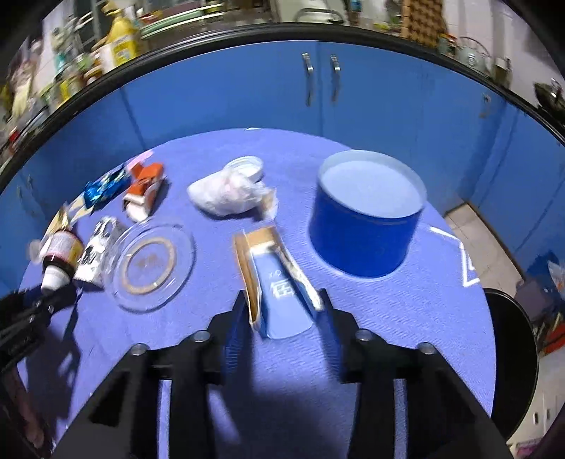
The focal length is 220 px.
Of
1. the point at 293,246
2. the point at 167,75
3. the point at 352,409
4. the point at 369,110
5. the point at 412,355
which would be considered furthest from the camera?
the point at 369,110

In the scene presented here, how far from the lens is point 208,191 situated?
171 mm

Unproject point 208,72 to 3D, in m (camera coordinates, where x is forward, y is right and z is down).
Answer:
(0.274, -0.126, -0.287)

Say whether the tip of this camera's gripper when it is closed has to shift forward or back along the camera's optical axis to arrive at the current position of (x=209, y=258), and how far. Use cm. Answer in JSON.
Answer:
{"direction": "forward", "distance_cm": 2.4}

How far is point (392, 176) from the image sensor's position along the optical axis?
0.123m

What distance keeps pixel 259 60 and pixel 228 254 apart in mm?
349

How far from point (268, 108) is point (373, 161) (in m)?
0.315

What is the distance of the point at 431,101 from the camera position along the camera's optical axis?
415mm

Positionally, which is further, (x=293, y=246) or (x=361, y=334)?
(x=293, y=246)

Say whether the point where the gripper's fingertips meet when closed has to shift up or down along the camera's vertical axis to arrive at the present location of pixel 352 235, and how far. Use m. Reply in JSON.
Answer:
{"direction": "up", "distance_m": 0.039}

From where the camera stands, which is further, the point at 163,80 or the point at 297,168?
the point at 163,80

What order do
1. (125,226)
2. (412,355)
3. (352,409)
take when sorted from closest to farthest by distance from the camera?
(412,355)
(352,409)
(125,226)

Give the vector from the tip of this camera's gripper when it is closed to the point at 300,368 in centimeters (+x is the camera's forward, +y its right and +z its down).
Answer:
(-2.6, 0.9, 3.3)

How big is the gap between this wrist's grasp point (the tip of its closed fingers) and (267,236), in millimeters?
43

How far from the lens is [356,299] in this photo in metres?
0.126

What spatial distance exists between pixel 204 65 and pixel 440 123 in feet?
2.234

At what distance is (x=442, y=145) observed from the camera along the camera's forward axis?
55.7cm

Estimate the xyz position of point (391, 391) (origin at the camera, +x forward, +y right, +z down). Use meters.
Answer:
(0.047, 0.032, 0.045)

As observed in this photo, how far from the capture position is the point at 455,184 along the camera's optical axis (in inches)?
29.54

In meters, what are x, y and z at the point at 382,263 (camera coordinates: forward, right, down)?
(0.123, 0.062, 0.015)

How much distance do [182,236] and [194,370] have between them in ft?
0.439

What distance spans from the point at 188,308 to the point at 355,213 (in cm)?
11.7

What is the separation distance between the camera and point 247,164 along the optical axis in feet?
0.682

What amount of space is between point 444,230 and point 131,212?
301mm

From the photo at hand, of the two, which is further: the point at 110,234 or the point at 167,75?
the point at 167,75

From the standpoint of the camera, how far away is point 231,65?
277 mm

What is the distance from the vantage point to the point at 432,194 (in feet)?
2.456
